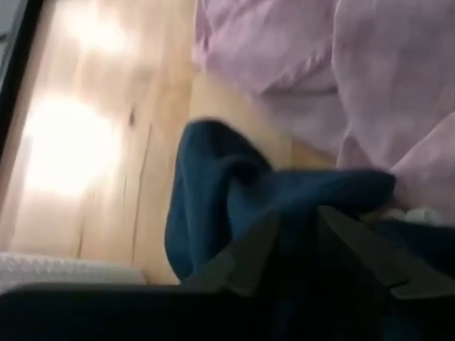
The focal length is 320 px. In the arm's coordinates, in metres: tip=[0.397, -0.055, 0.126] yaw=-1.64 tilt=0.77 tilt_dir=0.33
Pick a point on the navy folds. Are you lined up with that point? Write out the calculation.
Navy folds: at (233, 185)
Going straight down, the gripper lands at: (347, 252)
Offset right in the picture ≈ -0.043 m
Offset up in the picture ≈ 0.027 m
Picture right, in the arm's axes = (cos(yaw), sin(yaw)) = (cos(-1.64), sin(-1.64)) = (-0.069, -0.998)
Picture up, in the arm's axes = (-sin(yaw), cos(yaw)) = (0.998, -0.069)
Move = offset right × picture right + offset up × picture up = -0.043 × (-0.069, -0.998) + 0.027 × (0.998, -0.069) = (0.030, 0.041) m
New position = tip + move = (0.397, -0.055) + (0.030, 0.041) = (0.427, -0.014) m
Length of the move = √(0.030² + 0.041²) = 0.051 m
Lined up (within 0.02 m)? 0.051 ≥ 0.02, so no
